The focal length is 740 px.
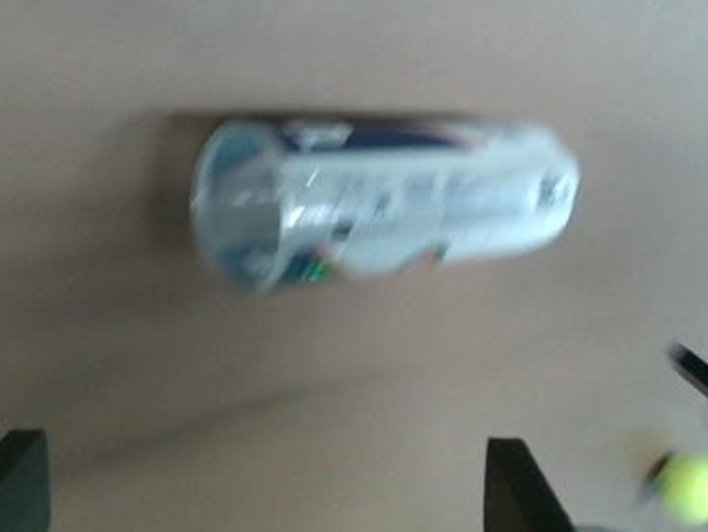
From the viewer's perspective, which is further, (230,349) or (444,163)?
(230,349)

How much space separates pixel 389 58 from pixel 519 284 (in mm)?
231

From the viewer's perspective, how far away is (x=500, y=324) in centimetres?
55.7

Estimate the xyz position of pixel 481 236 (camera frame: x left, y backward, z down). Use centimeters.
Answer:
(-6.4, -38.2, -1.6)

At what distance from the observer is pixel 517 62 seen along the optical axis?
45.1 centimetres

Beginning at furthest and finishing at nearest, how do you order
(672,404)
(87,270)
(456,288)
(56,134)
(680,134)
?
(672,404)
(680,134)
(456,288)
(87,270)
(56,134)

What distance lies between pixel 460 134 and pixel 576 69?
156 mm

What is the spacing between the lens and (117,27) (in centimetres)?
28.6

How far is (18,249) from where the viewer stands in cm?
29.9

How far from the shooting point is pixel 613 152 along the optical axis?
56.1cm

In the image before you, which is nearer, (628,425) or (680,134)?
(680,134)

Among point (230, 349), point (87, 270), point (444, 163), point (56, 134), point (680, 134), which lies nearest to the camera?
point (56, 134)

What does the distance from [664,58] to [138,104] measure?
0.419 m

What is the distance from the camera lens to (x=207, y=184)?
0.330 metres

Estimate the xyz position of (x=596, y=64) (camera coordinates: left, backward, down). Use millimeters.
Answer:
(-165, -504, -138)

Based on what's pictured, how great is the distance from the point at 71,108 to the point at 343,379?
24.8 centimetres

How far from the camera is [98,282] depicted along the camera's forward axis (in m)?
0.330

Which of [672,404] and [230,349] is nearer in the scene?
[230,349]

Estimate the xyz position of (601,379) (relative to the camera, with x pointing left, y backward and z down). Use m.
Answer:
(-0.226, -0.704, 0.103)

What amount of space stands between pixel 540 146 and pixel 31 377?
0.955 feet

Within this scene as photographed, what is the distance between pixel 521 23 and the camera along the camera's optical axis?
0.440m

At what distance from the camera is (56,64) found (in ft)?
0.907

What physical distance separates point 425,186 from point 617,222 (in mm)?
318
